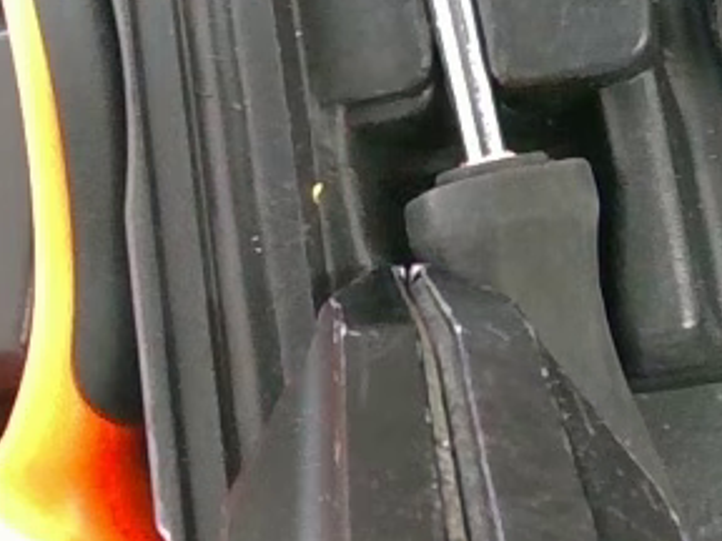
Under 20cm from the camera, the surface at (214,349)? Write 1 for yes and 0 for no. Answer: 1
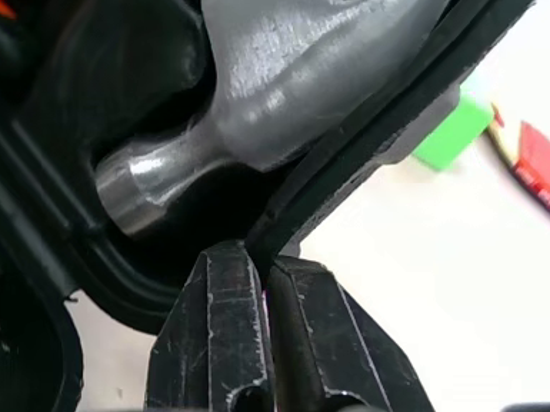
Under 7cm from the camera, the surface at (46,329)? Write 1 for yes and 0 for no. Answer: 0
